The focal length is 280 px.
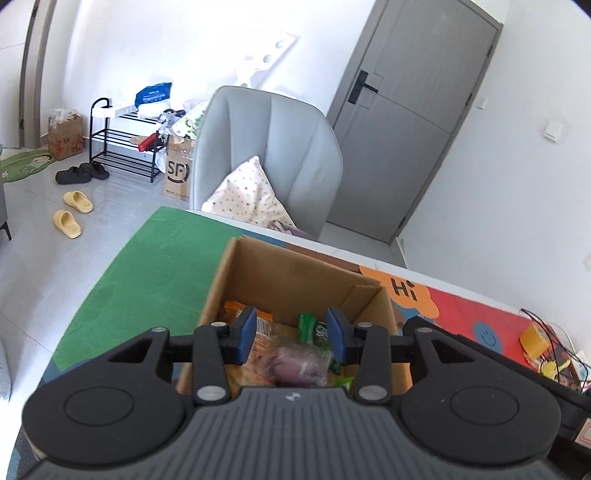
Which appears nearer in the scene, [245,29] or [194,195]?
[194,195]

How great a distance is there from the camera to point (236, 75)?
1.370 meters

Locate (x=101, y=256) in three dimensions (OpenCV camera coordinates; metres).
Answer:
(-0.925, 0.041, 1.108)

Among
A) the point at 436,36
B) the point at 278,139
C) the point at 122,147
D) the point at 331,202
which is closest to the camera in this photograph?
the point at 278,139

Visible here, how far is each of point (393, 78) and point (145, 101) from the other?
1.558 m

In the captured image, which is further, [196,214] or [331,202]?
[331,202]

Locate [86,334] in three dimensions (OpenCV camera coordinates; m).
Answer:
(-0.199, 0.084, 0.202)

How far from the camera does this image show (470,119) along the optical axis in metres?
1.370

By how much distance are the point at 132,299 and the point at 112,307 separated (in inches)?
0.97

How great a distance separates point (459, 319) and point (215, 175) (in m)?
0.626

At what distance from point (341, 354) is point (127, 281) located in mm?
264

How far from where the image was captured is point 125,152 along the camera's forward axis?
5.550 feet

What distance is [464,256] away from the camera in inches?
48.52

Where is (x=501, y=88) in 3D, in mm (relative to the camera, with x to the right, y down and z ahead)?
(1251, -954, 1069)

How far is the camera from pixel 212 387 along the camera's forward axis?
62 mm

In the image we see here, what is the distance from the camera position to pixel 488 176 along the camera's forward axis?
115.9 centimetres

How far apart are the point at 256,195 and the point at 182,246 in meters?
0.413

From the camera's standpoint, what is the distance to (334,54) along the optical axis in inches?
52.03

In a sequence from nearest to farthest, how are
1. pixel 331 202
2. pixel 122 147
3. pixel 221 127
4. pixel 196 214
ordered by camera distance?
pixel 196 214 → pixel 221 127 → pixel 331 202 → pixel 122 147

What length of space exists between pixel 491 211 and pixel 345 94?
1071mm

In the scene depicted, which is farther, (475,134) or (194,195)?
(475,134)

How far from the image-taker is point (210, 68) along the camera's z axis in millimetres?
1399

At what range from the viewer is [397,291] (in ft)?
1.397
